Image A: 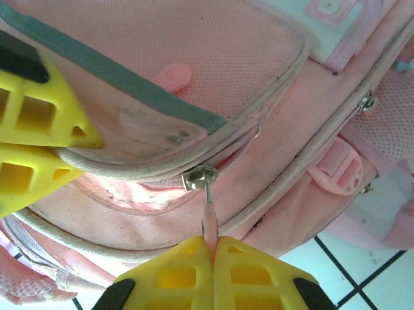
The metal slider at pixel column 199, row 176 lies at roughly 9.8 centimeters from the camera.
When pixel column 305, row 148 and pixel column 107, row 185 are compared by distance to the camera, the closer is pixel column 107, row 185.
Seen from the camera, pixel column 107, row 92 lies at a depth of 10.9 centimeters.
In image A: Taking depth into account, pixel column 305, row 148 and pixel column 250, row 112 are 4.6 centimeters apart.
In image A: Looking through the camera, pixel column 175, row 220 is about 11.8 centimeters away.
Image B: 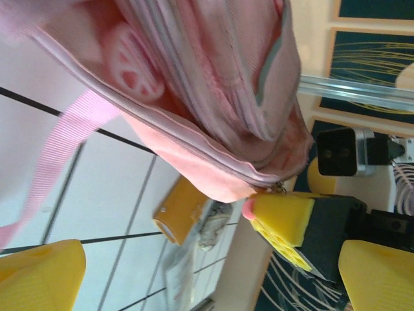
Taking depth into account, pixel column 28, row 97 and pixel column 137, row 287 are 28.3 centimeters apart.
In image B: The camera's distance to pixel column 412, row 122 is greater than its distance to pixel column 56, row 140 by 52.0 centimeters.
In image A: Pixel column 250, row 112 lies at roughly 11.2 centimeters from the camera.
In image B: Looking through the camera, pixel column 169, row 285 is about 39.9 centimeters away.
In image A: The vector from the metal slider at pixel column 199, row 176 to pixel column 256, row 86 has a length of 5.6 centimeters.
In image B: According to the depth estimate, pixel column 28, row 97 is 15.8 centimeters from the camera.
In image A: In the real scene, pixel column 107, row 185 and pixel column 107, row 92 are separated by 4.0 centimeters, point to point.
